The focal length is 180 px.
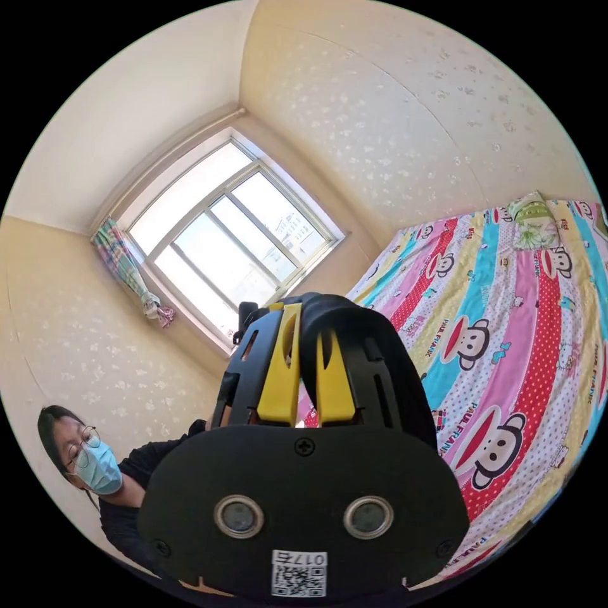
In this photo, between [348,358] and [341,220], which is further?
[341,220]

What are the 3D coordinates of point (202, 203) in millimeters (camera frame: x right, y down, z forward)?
(-1169, -1202, 1583)

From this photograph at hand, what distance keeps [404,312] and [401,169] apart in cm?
107.5

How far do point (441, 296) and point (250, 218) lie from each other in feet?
6.239

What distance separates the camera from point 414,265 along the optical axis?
95.0 cm

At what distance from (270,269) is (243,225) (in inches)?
23.24

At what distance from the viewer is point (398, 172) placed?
98.2 cm

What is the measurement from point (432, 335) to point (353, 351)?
0.663 m

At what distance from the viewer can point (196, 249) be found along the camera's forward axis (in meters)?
1.647

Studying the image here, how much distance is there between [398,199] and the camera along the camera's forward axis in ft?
3.939

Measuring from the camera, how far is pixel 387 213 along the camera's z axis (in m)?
1.418

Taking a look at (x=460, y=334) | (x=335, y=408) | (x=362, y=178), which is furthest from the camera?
(x=362, y=178)

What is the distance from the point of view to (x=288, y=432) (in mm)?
48

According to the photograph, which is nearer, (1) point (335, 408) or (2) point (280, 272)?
(1) point (335, 408)

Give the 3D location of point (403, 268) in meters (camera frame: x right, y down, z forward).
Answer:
(0.619, -0.275, 1.027)

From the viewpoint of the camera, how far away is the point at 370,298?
107.8cm

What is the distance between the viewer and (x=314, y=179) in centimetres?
167.6

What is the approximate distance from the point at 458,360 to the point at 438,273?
0.499m

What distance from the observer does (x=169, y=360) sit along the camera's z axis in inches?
48.46

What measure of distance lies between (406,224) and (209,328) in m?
2.142

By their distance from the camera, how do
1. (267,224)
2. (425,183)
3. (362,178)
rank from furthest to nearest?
(267,224), (362,178), (425,183)

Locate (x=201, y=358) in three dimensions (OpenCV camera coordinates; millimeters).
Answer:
(-1042, 472, 1556)

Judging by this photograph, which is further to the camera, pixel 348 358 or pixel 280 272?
pixel 280 272
